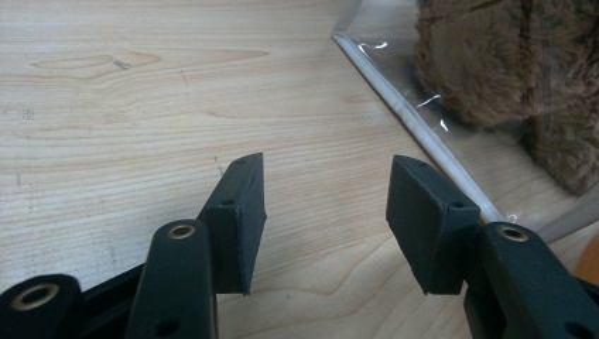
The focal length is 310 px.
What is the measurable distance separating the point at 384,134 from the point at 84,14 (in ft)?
0.664

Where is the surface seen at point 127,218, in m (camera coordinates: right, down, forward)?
(-0.069, 0.020, 0.124)

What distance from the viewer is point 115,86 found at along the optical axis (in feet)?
0.528

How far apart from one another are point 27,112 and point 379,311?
181 mm

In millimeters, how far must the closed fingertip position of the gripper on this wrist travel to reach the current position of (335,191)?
48

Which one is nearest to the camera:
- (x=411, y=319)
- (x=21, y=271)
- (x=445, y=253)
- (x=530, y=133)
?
(x=445, y=253)

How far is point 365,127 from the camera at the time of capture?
0.195m

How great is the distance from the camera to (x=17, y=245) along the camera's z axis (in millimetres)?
108

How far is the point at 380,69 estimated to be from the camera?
238 mm

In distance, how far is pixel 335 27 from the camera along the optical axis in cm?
25.0

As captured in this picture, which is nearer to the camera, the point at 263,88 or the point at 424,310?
the point at 424,310

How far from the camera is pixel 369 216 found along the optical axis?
6.14 inches

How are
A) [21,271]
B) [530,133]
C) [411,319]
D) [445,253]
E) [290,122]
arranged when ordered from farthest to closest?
[530,133], [290,122], [411,319], [21,271], [445,253]

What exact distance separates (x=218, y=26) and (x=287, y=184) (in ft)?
0.451

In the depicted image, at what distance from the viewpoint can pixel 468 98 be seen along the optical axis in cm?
19.2

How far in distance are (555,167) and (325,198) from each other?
0.580ft

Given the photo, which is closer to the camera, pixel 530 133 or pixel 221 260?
pixel 221 260

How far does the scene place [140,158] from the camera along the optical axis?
14.1 centimetres

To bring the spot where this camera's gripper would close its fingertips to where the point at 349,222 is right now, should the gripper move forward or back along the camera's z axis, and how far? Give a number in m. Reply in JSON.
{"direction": "forward", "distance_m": 0.038}

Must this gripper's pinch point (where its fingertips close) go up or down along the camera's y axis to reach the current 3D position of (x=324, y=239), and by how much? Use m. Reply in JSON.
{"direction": "down", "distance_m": 0.026}

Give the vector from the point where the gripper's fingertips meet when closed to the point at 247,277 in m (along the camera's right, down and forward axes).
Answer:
(-0.025, 0.024, -0.028)

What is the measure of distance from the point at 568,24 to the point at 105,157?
0.731 feet

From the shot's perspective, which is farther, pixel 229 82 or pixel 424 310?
pixel 229 82

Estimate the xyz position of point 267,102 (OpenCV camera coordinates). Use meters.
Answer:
(-0.018, -0.040, 0.185)

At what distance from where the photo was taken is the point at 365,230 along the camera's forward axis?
0.150 m

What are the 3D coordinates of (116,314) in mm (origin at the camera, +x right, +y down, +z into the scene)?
(-38, 31, 64)

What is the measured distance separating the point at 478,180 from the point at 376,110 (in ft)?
0.257
